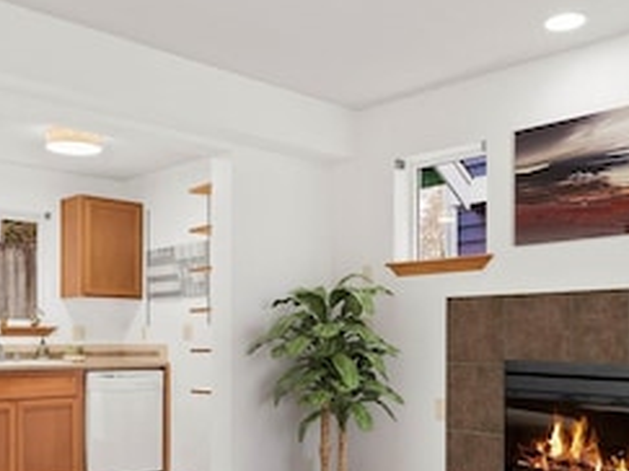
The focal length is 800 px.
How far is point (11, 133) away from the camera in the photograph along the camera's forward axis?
538 centimetres

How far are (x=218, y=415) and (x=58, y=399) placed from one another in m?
1.63

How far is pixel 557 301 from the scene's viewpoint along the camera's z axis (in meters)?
3.90

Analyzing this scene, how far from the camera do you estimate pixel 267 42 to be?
3.92 metres

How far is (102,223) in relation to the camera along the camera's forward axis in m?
6.44

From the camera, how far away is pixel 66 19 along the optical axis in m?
3.63

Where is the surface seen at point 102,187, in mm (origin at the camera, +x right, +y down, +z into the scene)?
(-1763, -369, 6776)

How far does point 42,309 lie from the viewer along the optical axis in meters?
6.44

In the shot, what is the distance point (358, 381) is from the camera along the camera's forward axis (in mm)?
4256

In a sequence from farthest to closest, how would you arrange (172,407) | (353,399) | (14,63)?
1. (172,407)
2. (353,399)
3. (14,63)

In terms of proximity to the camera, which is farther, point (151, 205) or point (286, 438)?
point (151, 205)

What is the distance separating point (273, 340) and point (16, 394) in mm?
1978

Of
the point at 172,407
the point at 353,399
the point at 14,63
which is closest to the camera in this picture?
the point at 14,63

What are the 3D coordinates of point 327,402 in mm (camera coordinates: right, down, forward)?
(70, 914, 4267)

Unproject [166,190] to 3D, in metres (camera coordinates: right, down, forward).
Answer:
(-1.19, -0.34, 6.57)

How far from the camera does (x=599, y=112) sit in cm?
387

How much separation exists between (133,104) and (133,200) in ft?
9.96

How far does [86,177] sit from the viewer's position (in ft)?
22.0

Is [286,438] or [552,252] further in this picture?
[286,438]

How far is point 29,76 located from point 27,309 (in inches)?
131

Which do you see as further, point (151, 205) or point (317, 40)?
point (151, 205)

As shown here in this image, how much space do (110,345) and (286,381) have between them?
103 inches

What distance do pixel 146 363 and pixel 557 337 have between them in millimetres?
3629
